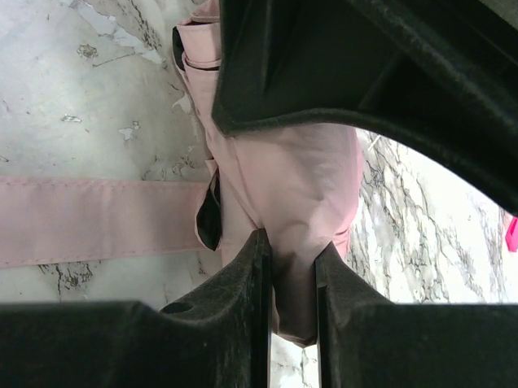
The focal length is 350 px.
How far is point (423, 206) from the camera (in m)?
0.284
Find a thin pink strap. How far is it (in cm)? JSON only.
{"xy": [35, 220], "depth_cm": 11.8}
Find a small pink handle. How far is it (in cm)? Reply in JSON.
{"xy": [510, 237], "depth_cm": 40.8}
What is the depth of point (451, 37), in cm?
6.1
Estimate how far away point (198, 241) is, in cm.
15.7
